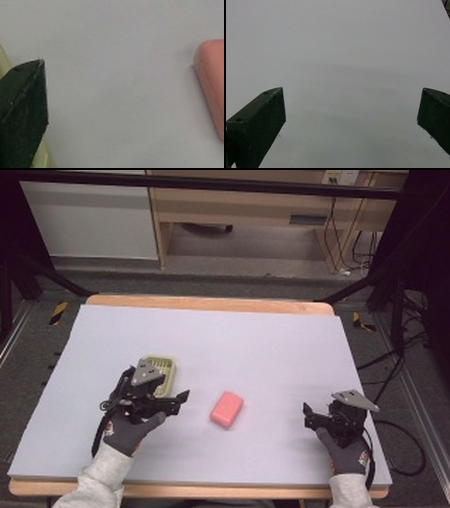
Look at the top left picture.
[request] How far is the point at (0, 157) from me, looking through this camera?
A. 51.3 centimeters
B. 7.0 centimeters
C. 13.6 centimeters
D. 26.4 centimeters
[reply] B
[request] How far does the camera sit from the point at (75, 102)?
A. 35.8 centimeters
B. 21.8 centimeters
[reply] B
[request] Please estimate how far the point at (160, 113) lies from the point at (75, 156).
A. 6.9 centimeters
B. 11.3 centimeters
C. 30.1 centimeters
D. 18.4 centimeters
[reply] A
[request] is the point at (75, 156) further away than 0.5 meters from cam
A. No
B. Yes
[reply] A
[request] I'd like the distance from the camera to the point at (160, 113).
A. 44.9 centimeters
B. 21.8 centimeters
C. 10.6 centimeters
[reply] B
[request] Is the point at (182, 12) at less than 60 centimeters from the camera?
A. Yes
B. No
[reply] A
